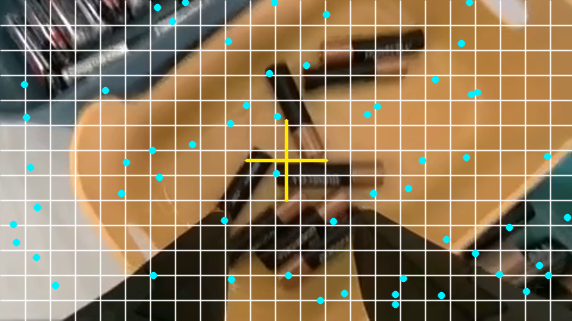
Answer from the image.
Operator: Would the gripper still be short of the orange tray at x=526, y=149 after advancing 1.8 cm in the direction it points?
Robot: yes
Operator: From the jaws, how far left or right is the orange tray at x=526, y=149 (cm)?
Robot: 7.9 cm to the right or so.
